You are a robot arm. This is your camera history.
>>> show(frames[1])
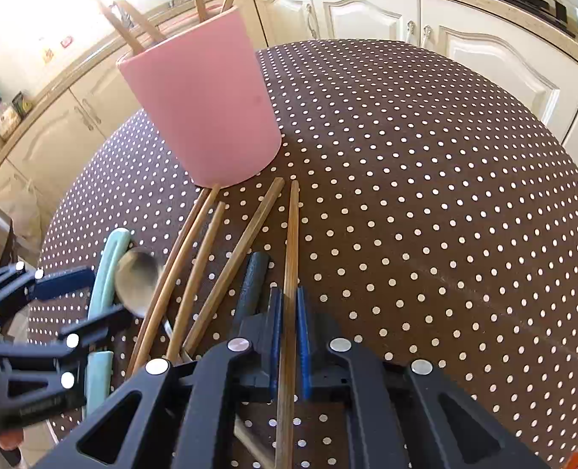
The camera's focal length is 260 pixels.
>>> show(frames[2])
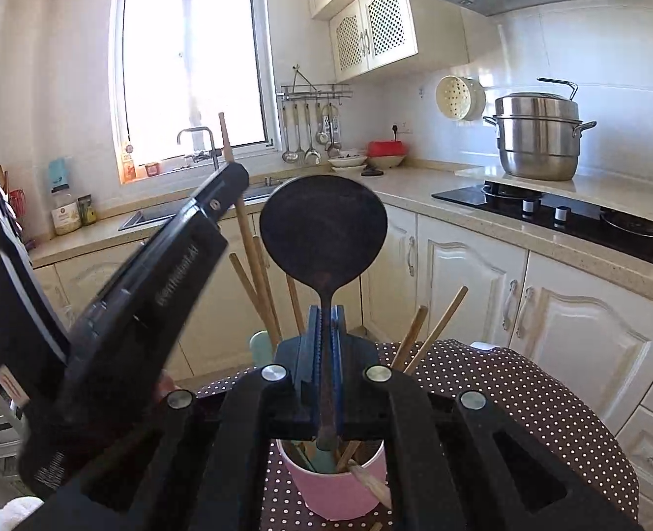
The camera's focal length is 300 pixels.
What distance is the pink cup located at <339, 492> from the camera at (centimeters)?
17.2 centimetres
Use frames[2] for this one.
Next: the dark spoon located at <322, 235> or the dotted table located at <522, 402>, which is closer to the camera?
The dark spoon
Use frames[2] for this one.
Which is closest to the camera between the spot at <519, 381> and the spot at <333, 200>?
The spot at <333, 200>
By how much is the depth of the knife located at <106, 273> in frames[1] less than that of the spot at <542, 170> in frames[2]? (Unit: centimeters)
49.5 centimetres
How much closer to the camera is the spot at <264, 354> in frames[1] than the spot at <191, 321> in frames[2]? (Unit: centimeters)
104.9 centimetres
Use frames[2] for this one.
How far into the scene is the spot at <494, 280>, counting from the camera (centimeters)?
66.7 centimetres
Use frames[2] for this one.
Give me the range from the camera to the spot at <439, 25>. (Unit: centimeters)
91.1 centimetres
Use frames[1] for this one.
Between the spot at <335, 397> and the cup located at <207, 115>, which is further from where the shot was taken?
The cup located at <207, 115>
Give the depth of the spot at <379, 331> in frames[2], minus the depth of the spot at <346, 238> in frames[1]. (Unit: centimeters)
123.4 centimetres
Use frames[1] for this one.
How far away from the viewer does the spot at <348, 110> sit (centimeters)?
19.5 centimetres
